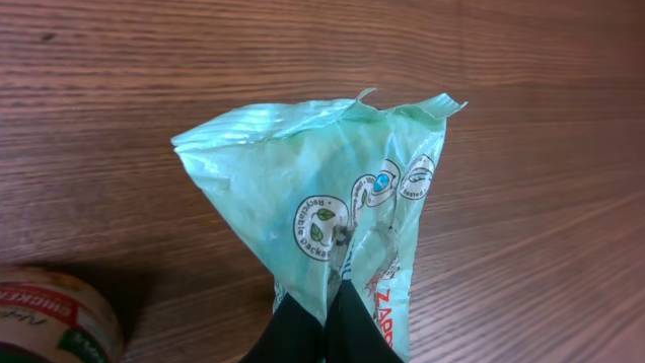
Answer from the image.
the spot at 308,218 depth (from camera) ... 8.1 cm.
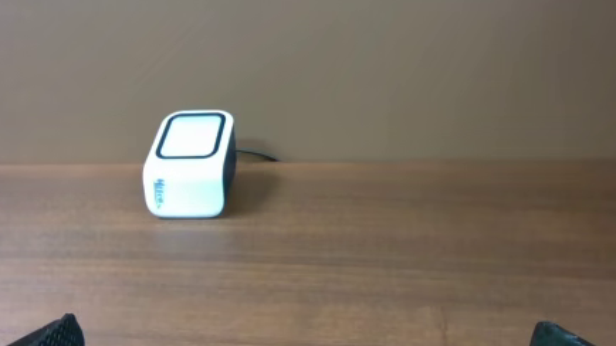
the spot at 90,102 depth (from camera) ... 63.5 cm.
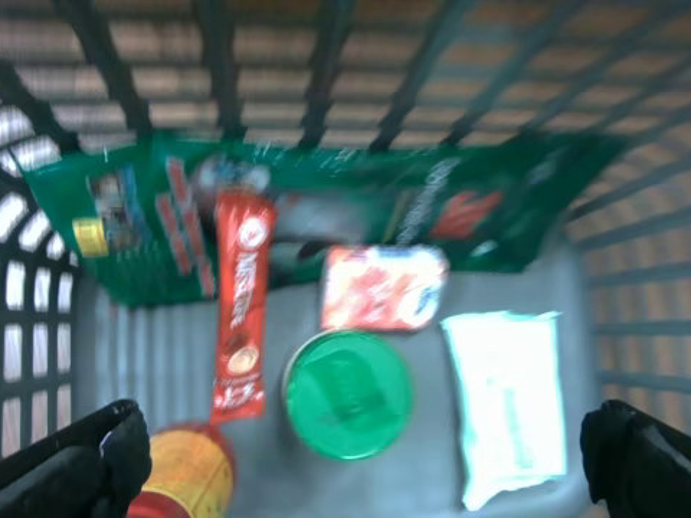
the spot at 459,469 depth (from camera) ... 32.0 cm.
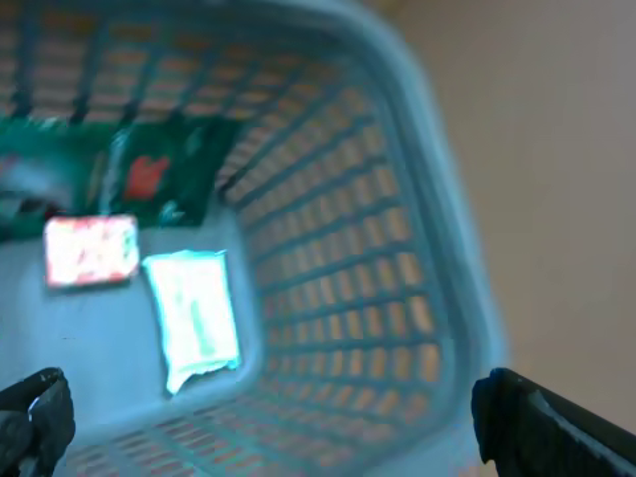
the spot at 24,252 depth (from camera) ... 34.8 cm.
